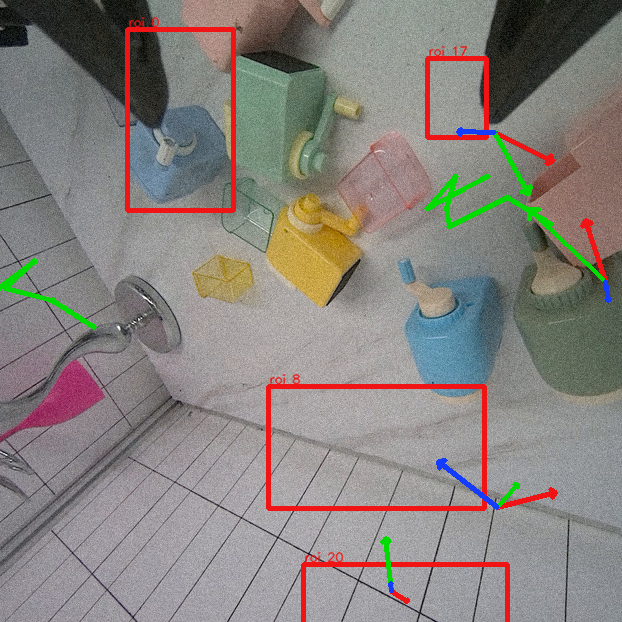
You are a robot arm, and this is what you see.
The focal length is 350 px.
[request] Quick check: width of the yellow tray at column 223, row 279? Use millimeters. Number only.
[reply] 73
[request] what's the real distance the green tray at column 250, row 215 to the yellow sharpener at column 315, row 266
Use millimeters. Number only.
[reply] 115
